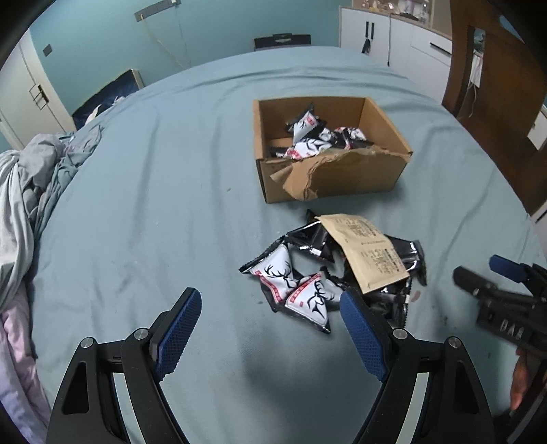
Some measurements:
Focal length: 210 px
How far is point (143, 169) from me, looking through this camera? Measure in cm. Use a full sentence. The camera sees point (143, 169) at a depth of 31.4 cm.
Point (344, 369) and point (443, 171): distance? Measure in cm. Use a full sentence. Measured in 3D, the distance from point (344, 369) to point (443, 171) is 33.7 cm.
Can you tell me whether point (443, 171) or point (344, 369) is closer to the camera? Use a full sentence. For point (443, 171) versus point (344, 369), closer to the camera is point (344, 369).
